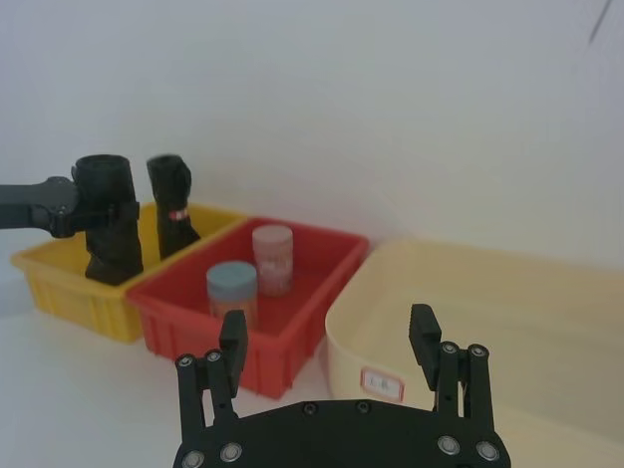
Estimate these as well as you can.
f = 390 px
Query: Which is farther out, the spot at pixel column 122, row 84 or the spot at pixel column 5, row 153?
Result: The spot at pixel column 5, row 153.
